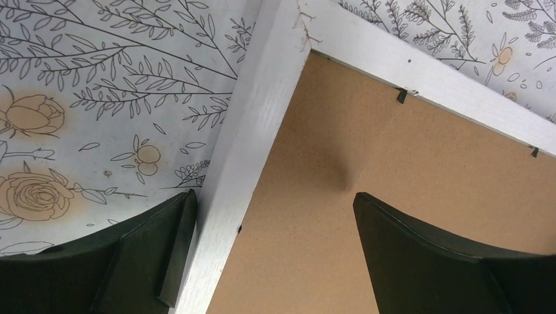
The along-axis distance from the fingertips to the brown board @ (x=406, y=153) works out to 1.3 in.
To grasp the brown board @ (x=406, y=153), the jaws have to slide right.
